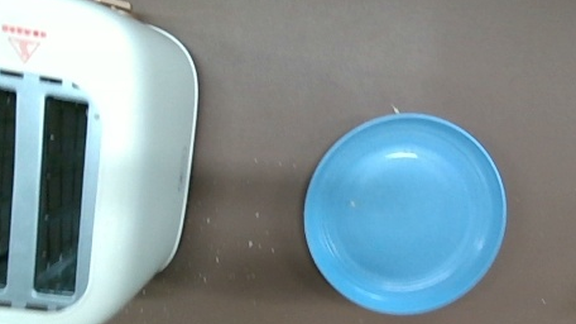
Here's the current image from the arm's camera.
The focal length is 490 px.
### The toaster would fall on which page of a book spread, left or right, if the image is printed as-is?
Left

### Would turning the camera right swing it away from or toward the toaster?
Away from

